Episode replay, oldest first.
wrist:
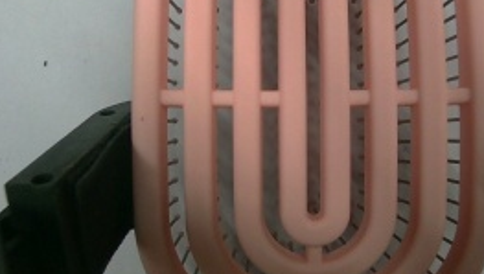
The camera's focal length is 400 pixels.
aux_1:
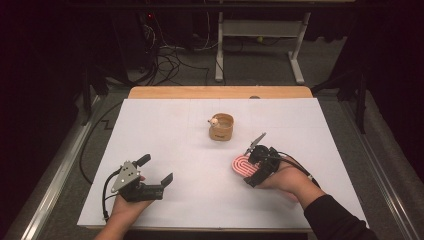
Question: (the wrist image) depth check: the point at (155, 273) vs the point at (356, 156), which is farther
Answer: The point at (356, 156).

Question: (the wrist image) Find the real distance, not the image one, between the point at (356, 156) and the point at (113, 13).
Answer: Around 8.1 cm.

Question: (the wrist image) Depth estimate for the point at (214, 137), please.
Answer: Around 7.7 cm.

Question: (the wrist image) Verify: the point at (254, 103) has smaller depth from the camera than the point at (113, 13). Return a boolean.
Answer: True

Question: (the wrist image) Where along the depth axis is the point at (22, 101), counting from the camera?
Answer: Around 12.2 cm.

